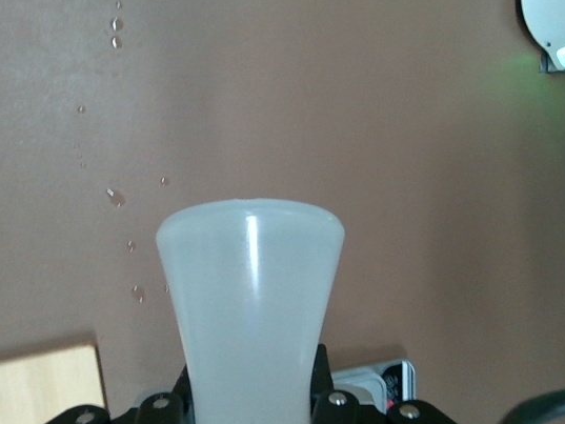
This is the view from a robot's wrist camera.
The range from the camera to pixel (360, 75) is 47.9 cm.
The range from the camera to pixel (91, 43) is 38.1 cm.
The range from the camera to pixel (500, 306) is 56.9 cm.
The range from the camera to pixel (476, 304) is 55.4 cm.
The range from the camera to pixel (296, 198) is 45.7 cm.
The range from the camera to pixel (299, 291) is 12.3 cm.
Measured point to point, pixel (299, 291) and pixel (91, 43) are 36.6 cm apart.
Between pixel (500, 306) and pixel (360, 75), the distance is 37.8 cm.
